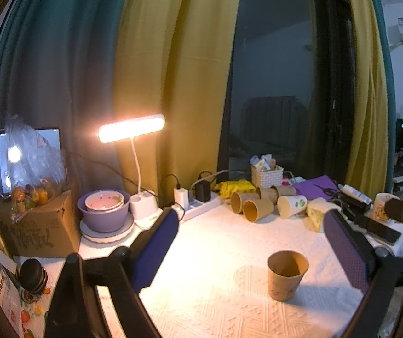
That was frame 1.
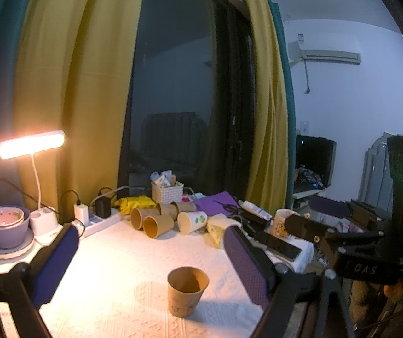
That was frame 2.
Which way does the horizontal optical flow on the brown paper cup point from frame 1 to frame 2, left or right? Left
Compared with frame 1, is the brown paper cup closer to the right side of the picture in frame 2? No
